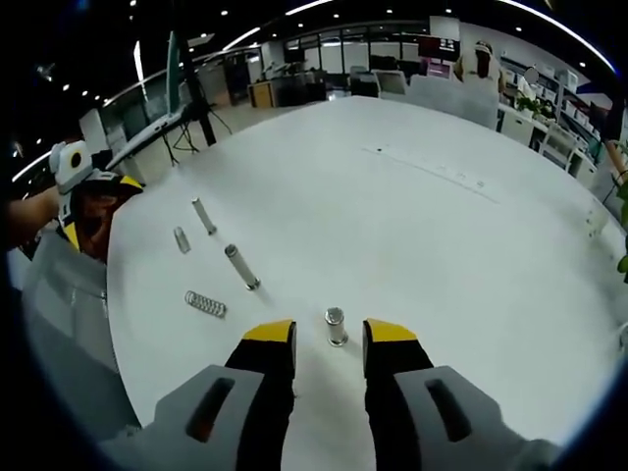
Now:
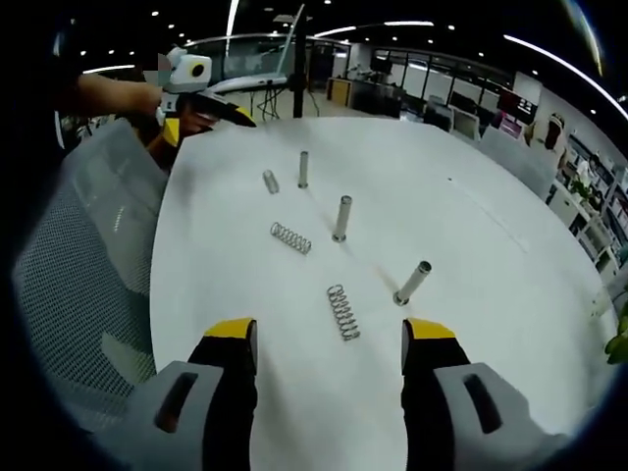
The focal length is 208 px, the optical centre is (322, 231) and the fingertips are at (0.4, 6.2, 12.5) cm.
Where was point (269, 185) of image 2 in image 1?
[180, 245]
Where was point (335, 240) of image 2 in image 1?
[250, 289]
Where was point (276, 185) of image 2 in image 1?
[186, 243]
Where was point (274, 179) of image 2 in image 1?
[184, 235]
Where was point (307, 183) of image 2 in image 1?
[215, 226]
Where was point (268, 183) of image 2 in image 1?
[179, 242]
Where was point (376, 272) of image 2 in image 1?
[302, 311]
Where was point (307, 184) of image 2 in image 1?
[216, 229]
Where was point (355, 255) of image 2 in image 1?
[274, 299]
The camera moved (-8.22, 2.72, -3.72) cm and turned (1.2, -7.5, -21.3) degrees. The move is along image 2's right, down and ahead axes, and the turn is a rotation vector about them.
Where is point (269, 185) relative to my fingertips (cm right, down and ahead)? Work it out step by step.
In image 1: (180, 245)
Lens distortion: too large to triangulate
Depth by eye ≈ 31.0 cm
Right of the camera ≈ -8.2 cm
Down from the camera ≈ -7.0 cm
Offset = (right, down, depth) − fingertips = (-8.2, -7.0, 31.0) − (0.4, 6.2, 12.5) = (-8.6, -13.2, 18.5) cm
Would the fingertips close on that exact spot? no
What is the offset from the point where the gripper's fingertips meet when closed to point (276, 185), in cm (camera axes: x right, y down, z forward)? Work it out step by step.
In image 1: (186, 243)
Lens distortion: too large to triangulate
Depth by eye ≈ 30.9 cm
Right of the camera ≈ -7.1 cm
Down from the camera ≈ -6.9 cm
Offset = (right, down, depth) − fingertips = (-7.1, -6.9, 30.9) − (0.4, 6.2, 12.5) = (-7.5, -13.1, 18.4) cm
Would the fingertips close on that exact spot? no
